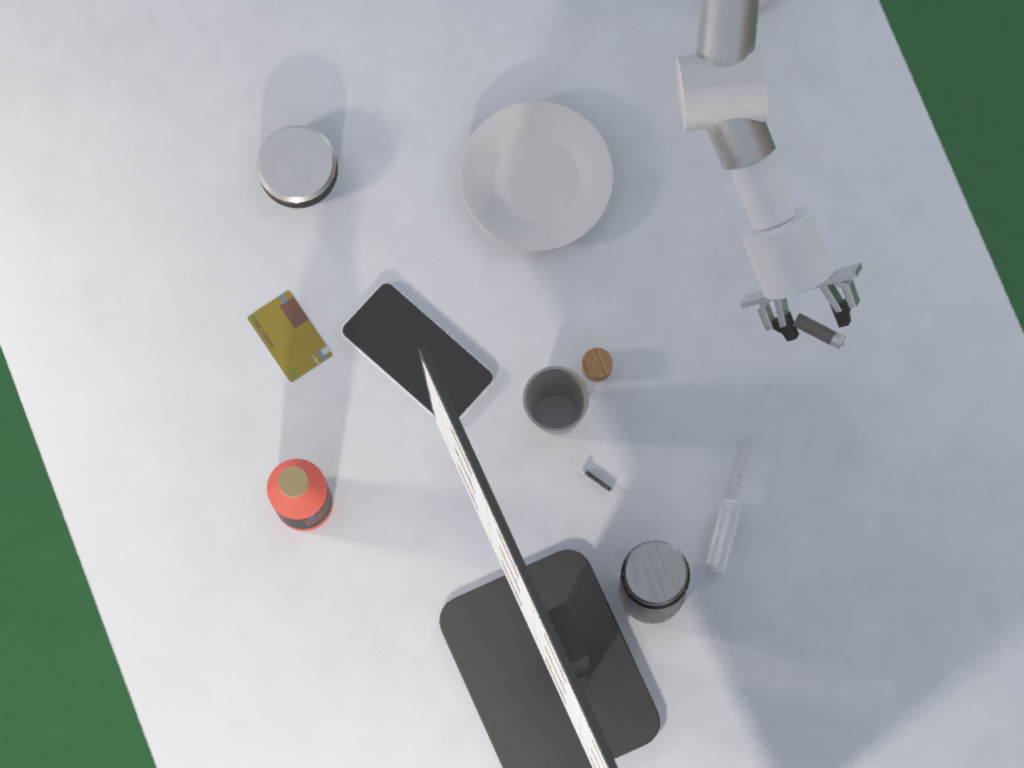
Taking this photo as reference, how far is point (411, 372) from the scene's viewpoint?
3.321m

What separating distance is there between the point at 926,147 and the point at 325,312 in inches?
26.20

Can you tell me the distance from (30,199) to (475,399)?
1.726 ft

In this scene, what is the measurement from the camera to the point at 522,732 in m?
3.245

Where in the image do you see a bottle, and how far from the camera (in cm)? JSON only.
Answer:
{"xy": [300, 494], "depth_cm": 316.7}

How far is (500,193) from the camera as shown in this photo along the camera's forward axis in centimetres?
336.0

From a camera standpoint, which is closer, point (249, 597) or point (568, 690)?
point (568, 690)

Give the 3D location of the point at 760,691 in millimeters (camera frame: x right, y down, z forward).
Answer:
(257, 318, 3259)

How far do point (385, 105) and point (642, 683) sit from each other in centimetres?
67.9

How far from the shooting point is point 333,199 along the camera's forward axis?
132.53 inches

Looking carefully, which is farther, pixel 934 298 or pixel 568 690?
pixel 934 298

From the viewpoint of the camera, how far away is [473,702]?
3.253 m

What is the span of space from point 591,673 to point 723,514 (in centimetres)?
21.5

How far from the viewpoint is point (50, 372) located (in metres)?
3.336

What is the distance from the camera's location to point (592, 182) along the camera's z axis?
3.354 meters

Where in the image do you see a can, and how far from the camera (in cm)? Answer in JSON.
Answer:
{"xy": [297, 166], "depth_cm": 333.8}

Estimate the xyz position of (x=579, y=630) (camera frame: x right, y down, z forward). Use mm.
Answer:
(70, 255, 3264)

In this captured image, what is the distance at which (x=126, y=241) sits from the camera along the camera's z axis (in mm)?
3361
